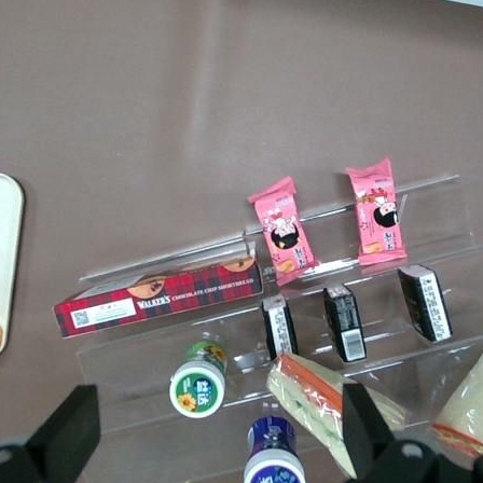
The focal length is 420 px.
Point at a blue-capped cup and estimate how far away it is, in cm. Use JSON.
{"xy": [275, 475], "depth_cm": 35.9}
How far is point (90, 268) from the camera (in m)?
0.579
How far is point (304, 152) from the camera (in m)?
0.559
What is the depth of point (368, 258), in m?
0.512
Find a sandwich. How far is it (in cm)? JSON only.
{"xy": [322, 401], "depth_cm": 38.0}
